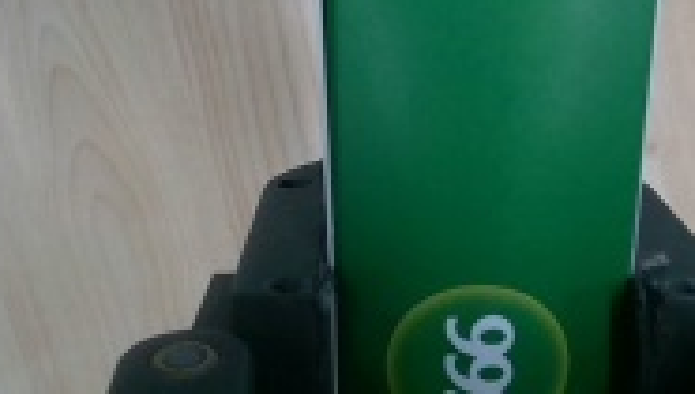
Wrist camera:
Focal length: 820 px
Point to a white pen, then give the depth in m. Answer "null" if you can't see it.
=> null
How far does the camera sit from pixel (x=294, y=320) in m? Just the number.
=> 0.078
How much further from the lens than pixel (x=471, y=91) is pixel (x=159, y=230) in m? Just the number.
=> 0.248
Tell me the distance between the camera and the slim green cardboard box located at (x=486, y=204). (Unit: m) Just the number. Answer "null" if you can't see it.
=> 0.078
